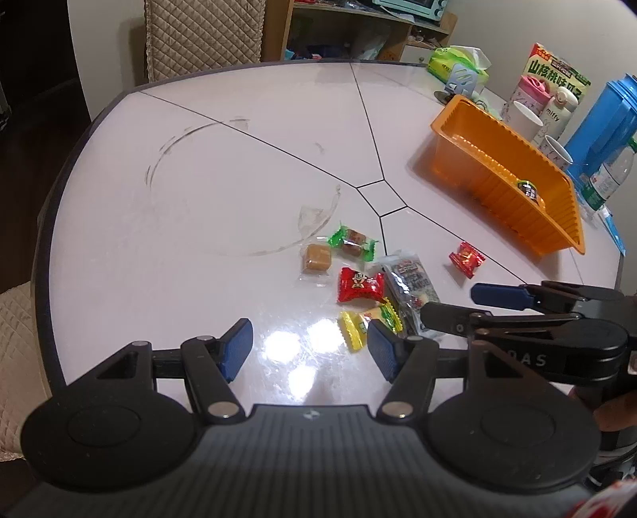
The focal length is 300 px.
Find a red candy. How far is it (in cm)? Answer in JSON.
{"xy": [354, 285], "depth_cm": 24.6}
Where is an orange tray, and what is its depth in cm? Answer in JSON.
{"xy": [465, 168], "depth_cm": 33.7}
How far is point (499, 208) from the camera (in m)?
0.343
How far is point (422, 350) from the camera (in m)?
0.091
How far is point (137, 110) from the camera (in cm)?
35.4
